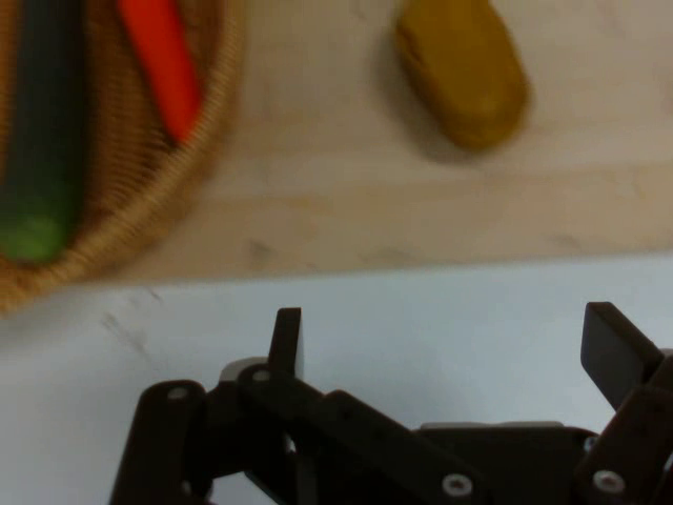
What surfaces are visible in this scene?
There is a light wooden surface next to a plain white one.
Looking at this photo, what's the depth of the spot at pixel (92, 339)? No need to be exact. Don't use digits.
thirty-five centimetres
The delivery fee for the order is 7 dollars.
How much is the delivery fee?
7 dollars
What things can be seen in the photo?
A woven basket holding a long green vegetable and an orange-red one, a yellow-brown potato-like object, and a black gripper.
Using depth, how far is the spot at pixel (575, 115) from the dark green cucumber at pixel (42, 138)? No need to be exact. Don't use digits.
twenty-nine centimetres
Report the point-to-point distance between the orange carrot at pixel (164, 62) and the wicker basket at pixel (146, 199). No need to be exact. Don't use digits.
nine centimetres
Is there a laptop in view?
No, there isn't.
